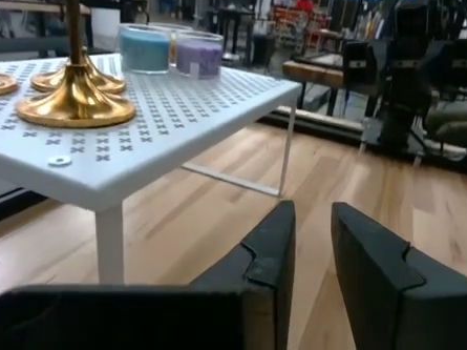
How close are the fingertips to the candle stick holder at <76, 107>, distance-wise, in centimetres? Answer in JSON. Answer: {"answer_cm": 17.6}
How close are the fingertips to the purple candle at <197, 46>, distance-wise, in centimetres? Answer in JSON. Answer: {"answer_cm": 31.1}
